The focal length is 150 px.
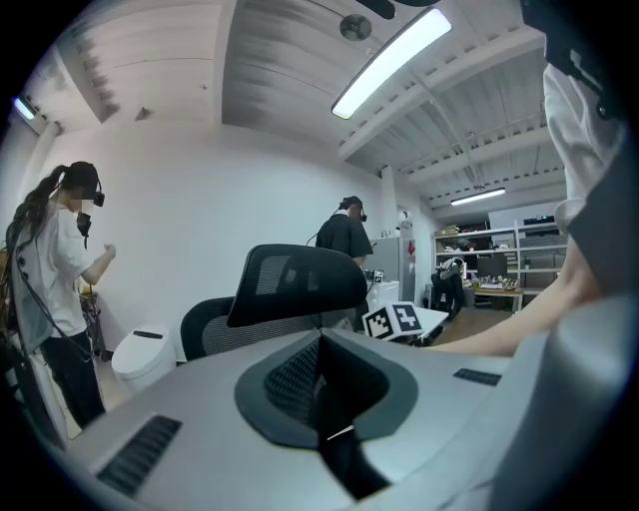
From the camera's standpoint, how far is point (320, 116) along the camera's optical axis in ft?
6.088

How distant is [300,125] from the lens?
2.017m

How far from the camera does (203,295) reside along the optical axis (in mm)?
1552

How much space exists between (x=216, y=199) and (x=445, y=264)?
3.866 m

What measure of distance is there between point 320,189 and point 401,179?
2.176 meters

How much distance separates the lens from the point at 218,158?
1.612m

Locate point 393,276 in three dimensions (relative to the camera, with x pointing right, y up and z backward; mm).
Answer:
(1090, -339, -2117)

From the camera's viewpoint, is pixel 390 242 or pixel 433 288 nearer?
pixel 390 242

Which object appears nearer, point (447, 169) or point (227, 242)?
point (227, 242)

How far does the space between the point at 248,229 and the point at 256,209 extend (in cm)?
29.3

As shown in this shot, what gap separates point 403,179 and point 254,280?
157.15 inches

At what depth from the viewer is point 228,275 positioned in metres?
1.710

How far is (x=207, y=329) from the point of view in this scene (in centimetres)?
35.5

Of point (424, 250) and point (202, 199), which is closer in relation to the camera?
point (202, 199)

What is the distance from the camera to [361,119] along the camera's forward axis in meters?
1.866

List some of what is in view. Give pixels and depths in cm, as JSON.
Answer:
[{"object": "chair", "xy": [291, 294], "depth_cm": 48.5}]

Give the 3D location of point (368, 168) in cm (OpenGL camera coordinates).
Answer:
(104.4, 189.1, -295.1)

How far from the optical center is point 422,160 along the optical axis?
101.93 inches
